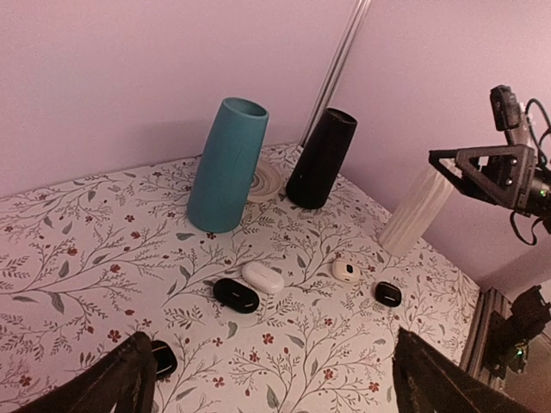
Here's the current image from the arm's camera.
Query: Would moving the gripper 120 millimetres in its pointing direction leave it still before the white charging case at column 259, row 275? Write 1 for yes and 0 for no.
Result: 1
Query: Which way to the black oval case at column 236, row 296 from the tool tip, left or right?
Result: left
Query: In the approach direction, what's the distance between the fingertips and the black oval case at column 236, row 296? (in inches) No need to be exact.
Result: 9 inches
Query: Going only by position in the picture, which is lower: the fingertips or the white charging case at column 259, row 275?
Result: the fingertips
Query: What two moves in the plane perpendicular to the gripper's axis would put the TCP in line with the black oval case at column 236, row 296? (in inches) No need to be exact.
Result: left by 2 inches, down by 7 inches
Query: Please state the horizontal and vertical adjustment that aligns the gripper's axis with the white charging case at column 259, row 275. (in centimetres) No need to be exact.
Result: left by 2 centimetres, down by 19 centimetres
